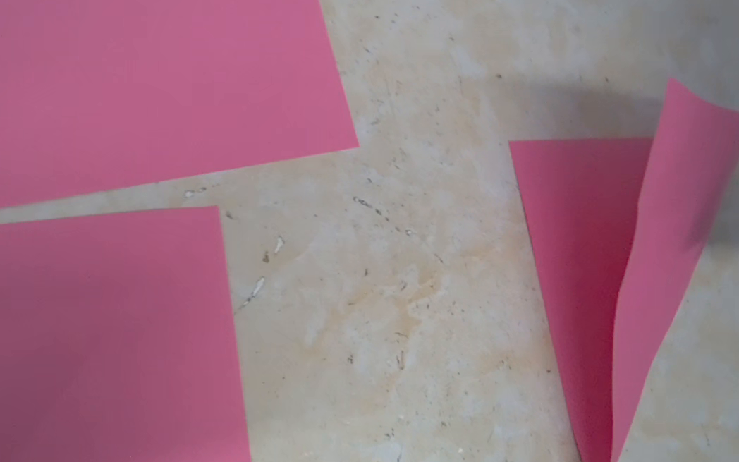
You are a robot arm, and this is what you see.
Query: what depth is the point at x=314, y=298 at
[A] 11.2 centimetres
[B] 43.9 centimetres
[C] 86.8 centimetres
[D] 22.1 centimetres
Result: D
Query: what depth is the point at x=216, y=215 at
[A] 36.8 centimetres
[B] 20.9 centimetres
Result: B
Query: what depth is the point at x=244, y=269 at
[A] 12.0 centimetres
[B] 64.4 centimetres
[C] 21.0 centimetres
[D] 36.7 centimetres
Result: C
Query: what depth is the point at x=401, y=32 at
[A] 16.4 centimetres
[B] 27.8 centimetres
[C] 47.4 centimetres
Result: B
Query: what depth is the point at x=251, y=243 at
[A] 34.5 centimetres
[B] 21.4 centimetres
[C] 55.8 centimetres
Result: B
Query: what depth is the point at x=422, y=154 at
[A] 7.4 centimetres
[B] 14.0 centimetres
[C] 26.6 centimetres
Result: C
